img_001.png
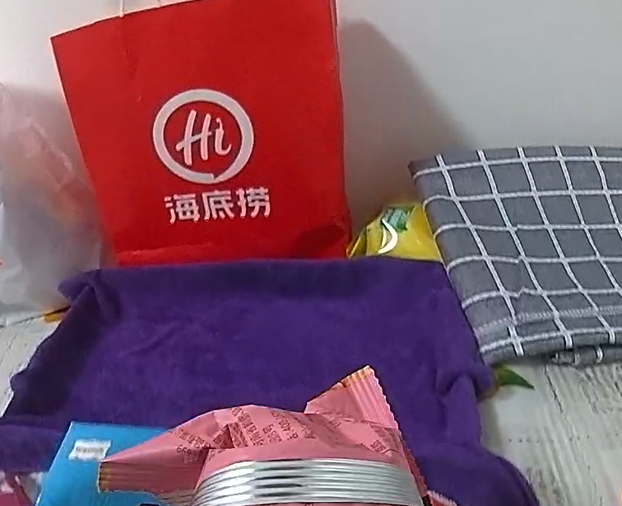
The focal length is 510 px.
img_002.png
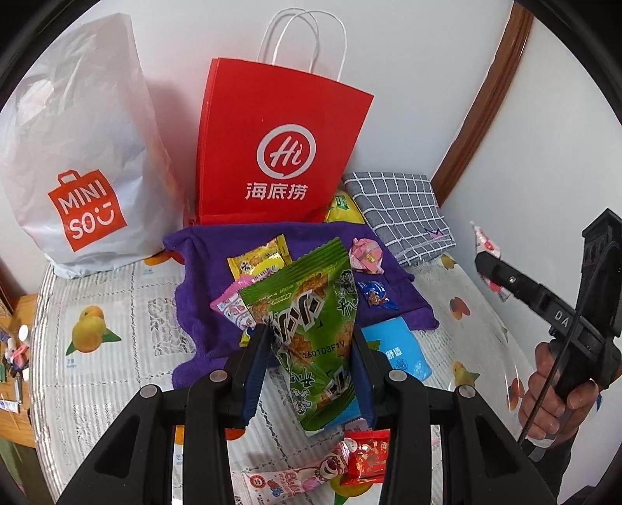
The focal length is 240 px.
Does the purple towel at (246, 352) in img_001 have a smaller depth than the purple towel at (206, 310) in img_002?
no

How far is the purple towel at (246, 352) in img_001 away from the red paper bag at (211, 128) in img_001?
19 centimeters

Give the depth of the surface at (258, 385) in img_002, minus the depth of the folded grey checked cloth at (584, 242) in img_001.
-35 centimeters

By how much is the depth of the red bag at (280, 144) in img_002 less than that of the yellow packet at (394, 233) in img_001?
18 centimeters

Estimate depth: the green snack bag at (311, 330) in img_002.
10 centimeters

